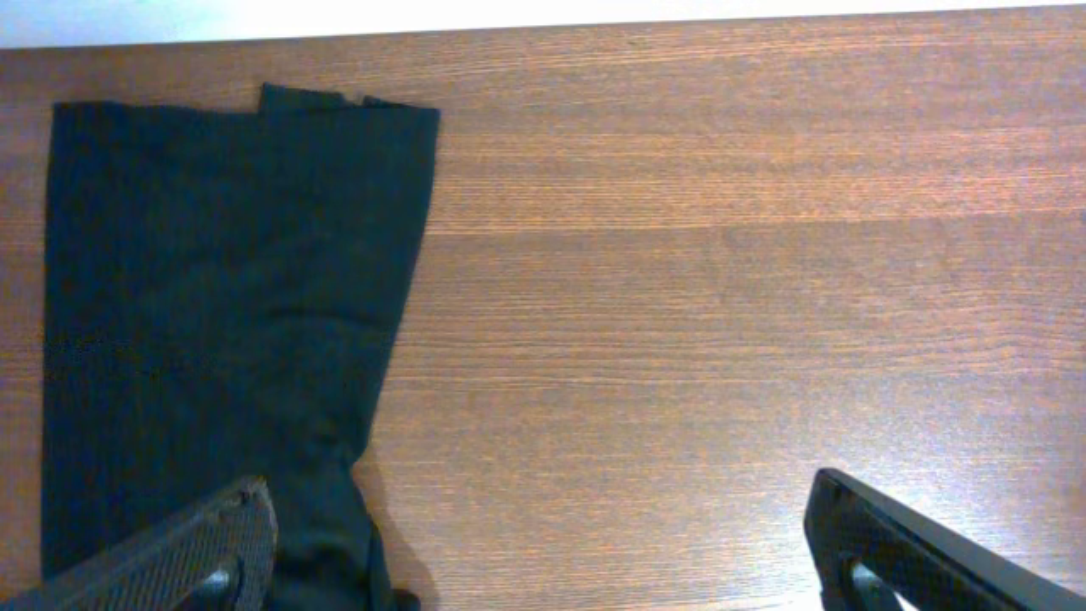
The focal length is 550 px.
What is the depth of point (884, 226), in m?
0.372
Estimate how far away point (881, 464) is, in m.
0.356
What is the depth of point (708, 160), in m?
0.378
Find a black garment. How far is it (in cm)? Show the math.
Position in the image: (206, 306)
Edge pixels: (45, 338), (389, 353)
Size in the image = √((389 - 45)² + (353 - 338)²) = 344 px
Physical size ≈ 23.1 cm
Distance from the camera = focal length × physical size / size in the image = 550 × 23.1 / 344 = 36.9 cm
